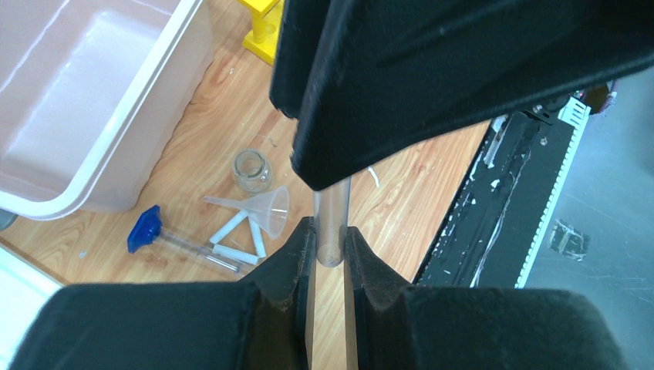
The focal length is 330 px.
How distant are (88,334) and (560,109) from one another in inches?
24.44

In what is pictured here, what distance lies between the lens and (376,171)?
1.476 ft

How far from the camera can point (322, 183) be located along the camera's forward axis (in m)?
0.081

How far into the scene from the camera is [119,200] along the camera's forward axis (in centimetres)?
34.9

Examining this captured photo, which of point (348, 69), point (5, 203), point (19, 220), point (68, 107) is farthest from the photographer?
point (68, 107)

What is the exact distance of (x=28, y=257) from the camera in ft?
1.221

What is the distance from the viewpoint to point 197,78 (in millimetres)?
419

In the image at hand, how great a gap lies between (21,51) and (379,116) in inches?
19.70

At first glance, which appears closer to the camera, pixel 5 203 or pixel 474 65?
pixel 474 65

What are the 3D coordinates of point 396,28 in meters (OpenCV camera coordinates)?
(0.011, -0.028, 0.058)

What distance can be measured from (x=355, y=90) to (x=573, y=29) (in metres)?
0.042

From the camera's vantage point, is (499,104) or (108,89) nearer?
(499,104)

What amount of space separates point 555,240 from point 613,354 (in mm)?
515

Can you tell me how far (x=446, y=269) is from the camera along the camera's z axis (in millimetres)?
430

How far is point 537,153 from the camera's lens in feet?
1.591

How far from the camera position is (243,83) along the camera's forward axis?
0.454 metres

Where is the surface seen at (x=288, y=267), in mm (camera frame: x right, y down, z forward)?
(-12, 22, 91)

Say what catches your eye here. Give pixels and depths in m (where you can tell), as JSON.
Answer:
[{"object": "white triangle", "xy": [235, 237], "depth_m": 0.405}, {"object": "yellow rack", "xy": [265, 21], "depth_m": 0.420}, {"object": "small beaker", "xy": [251, 169]}, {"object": "clear tube", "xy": [333, 208]}, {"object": "funnel", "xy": [271, 214], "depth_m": 0.413}]
